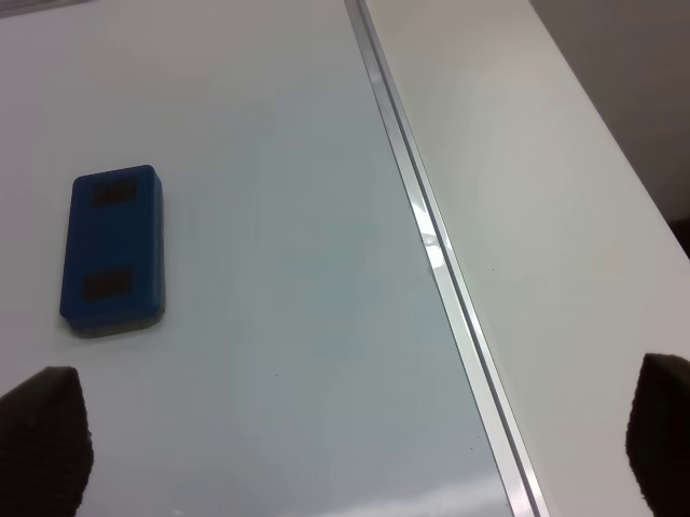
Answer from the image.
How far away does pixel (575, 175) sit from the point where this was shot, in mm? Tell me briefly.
About 460 mm.
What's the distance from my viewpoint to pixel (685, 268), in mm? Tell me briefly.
Estimated at 405 mm.
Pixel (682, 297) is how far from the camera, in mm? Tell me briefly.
Estimated at 391 mm.
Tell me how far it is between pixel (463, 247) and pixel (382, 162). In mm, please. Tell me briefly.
Roughly 96 mm in a straight line.
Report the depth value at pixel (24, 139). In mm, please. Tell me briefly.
522 mm, roughly.
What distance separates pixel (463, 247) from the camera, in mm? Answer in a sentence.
The camera is 427 mm from pixel (463, 247).
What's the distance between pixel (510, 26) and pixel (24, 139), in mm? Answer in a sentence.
I get 418 mm.
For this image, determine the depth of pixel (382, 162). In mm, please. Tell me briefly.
Estimated at 479 mm.
